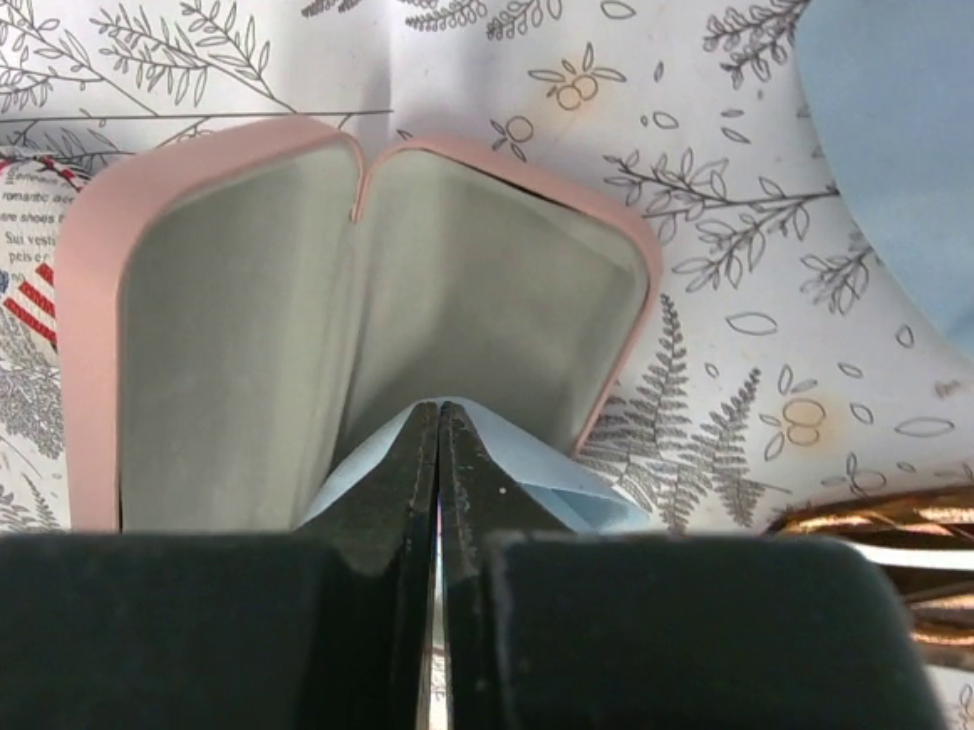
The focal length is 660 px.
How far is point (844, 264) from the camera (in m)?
0.137
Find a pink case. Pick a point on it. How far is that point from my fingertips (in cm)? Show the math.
Where the fingertips would meet: pixel (436, 420), depth ≈ 14.9 cm
Pink case: pixel (264, 294), depth ≈ 14.6 cm
Ahead = object depth − fingertip depth = 14.6 − 14.9 = -0.3 cm
Right of the fingertips ≈ -3.8 cm
Down from the fingertips ≈ -2.8 cm
Total distance = √(ahead² + right² + down²) = √((-0.3)² + (-3.8)² + (-2.8)²) = 4.7 cm
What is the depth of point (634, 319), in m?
0.150
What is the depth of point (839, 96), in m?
0.120
